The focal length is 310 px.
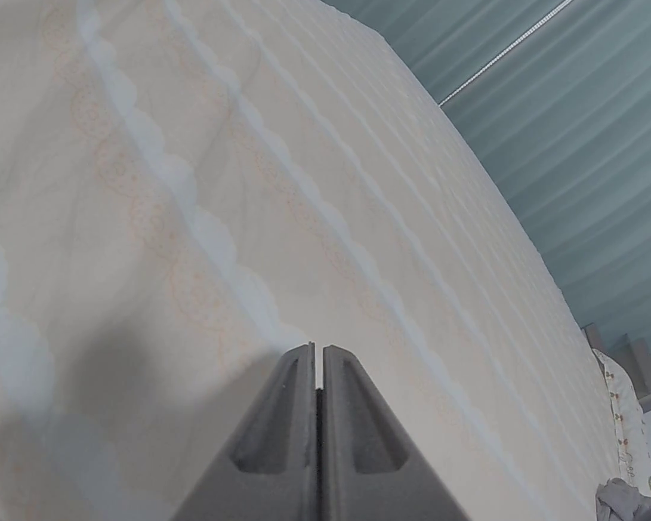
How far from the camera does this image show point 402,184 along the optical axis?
296 mm

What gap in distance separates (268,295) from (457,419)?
0.153m

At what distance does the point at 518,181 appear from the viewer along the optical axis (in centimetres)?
110.5

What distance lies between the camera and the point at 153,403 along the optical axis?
8.4 centimetres

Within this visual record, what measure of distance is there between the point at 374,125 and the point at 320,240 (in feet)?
0.710

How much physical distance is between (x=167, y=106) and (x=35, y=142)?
6.8 cm

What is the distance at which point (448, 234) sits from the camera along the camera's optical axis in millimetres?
326

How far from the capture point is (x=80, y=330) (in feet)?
0.249

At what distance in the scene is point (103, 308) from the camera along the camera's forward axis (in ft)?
0.273

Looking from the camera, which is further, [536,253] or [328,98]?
[536,253]

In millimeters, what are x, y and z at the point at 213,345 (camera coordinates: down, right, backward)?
(31, -39, -105)

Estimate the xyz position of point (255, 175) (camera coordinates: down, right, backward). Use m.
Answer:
(-0.044, -0.037, -0.155)

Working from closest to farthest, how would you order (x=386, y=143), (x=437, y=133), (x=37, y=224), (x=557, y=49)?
1. (x=37, y=224)
2. (x=386, y=143)
3. (x=437, y=133)
4. (x=557, y=49)

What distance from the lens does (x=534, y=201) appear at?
1113 millimetres

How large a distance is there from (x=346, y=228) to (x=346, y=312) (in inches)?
2.23

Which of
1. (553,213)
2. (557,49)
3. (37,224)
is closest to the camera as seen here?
(37,224)

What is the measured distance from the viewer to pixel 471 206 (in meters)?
0.479

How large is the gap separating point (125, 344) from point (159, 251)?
35 mm

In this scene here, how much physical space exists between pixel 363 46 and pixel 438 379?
2.025ft

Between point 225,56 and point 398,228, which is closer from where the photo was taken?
point 225,56

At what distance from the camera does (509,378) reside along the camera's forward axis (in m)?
0.278

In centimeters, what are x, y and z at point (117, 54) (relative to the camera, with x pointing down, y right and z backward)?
(-9.9, -10.7, -11.4)

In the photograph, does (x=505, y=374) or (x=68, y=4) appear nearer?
(x=68, y=4)
